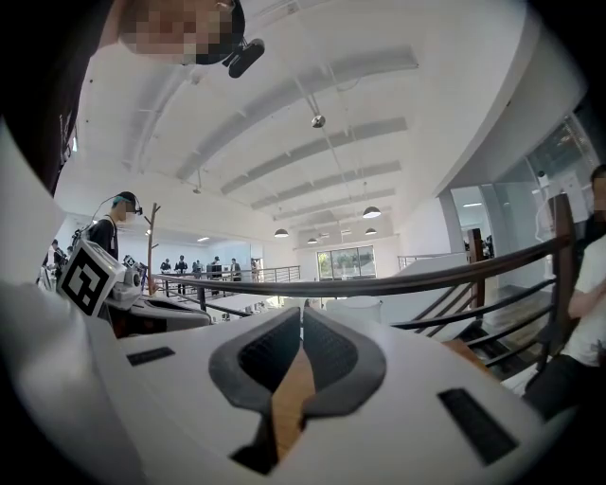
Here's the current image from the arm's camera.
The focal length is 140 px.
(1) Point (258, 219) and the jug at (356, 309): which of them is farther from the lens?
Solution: point (258, 219)
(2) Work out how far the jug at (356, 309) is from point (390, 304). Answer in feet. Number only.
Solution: 6.3
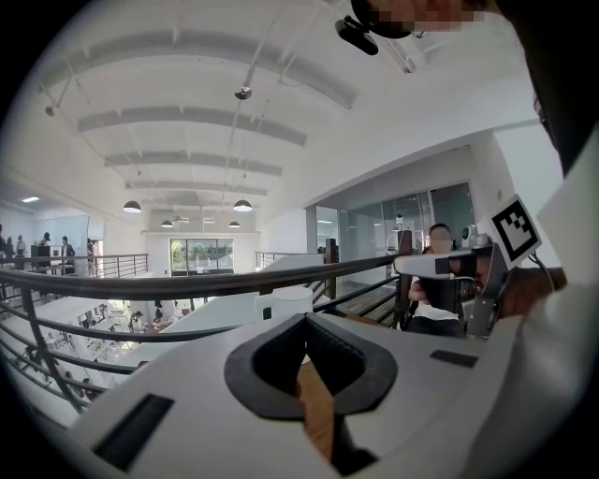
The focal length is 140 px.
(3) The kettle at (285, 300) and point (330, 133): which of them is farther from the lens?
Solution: point (330, 133)
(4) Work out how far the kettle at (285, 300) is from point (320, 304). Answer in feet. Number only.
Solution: 1.5
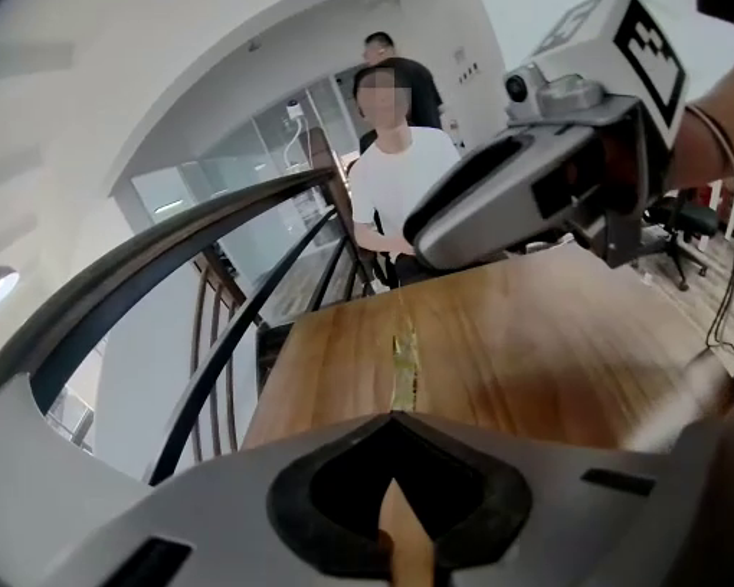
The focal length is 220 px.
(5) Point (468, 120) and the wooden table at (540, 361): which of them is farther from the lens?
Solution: point (468, 120)
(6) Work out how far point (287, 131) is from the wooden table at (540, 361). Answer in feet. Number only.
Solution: 13.0
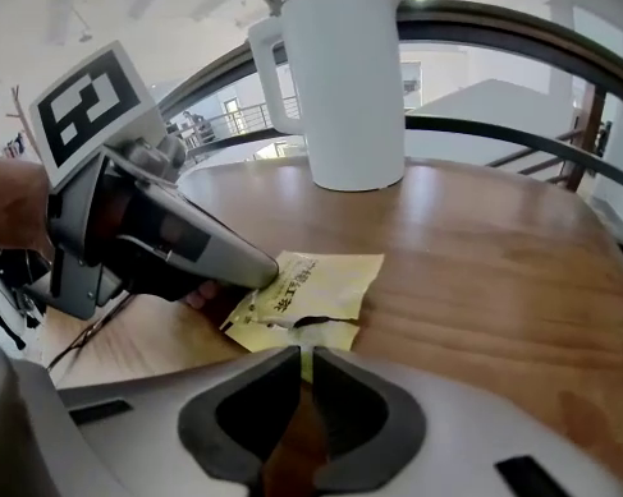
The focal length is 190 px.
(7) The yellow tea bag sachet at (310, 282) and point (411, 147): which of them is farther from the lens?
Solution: point (411, 147)
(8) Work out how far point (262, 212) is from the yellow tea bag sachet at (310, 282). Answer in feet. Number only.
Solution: 0.5
